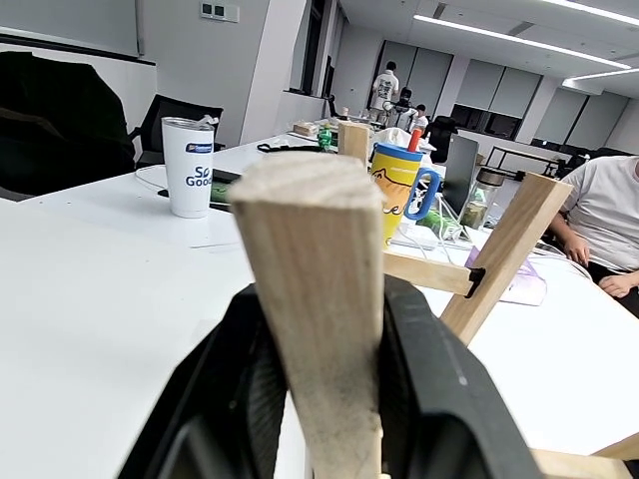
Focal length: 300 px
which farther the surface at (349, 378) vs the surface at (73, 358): surface at (73, 358)
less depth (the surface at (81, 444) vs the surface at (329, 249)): surface at (329, 249)
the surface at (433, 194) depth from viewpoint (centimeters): 57
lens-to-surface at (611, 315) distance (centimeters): 58
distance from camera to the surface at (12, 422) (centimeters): 22
